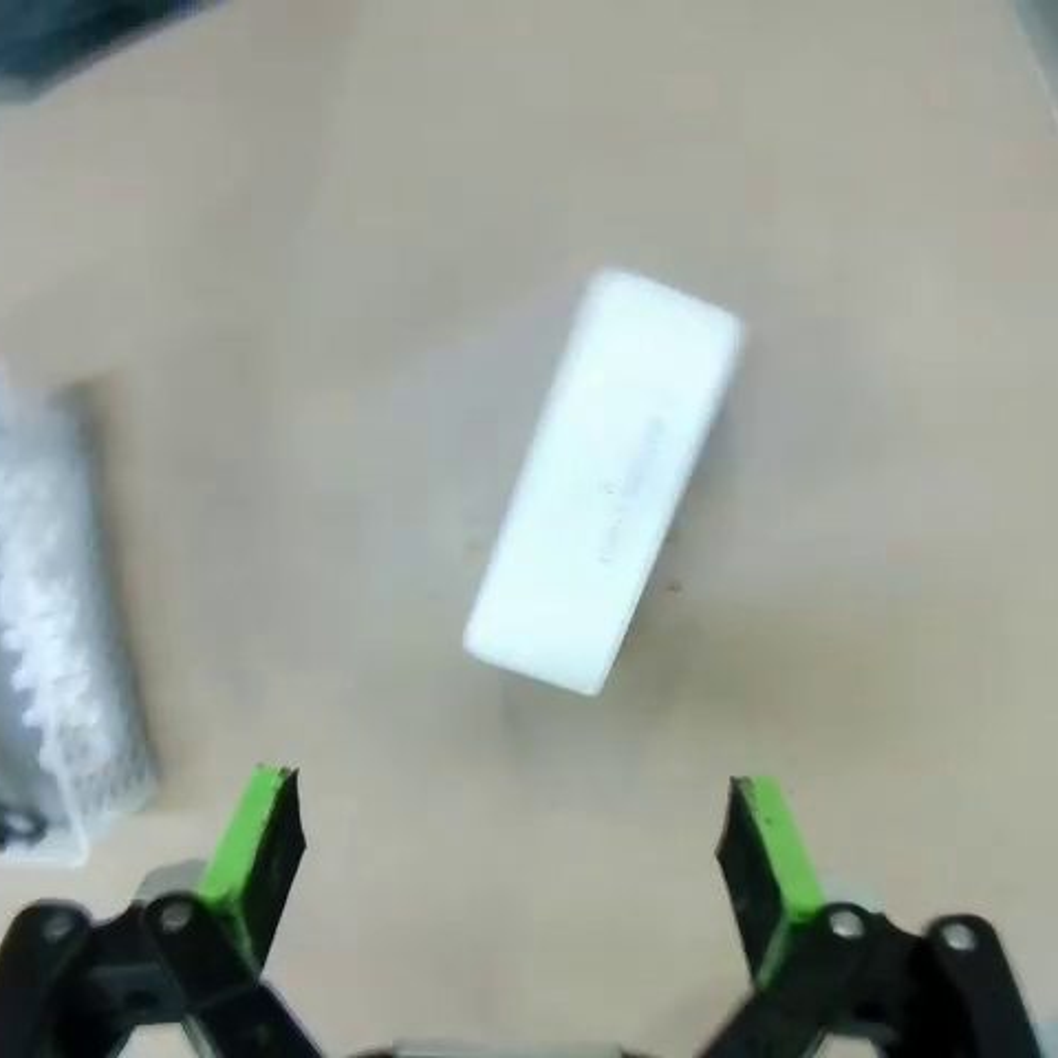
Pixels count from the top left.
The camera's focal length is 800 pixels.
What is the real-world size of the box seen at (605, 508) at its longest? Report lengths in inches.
5.1 in
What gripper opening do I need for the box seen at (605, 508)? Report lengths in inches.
1.9 in
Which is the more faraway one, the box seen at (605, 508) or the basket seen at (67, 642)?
the basket
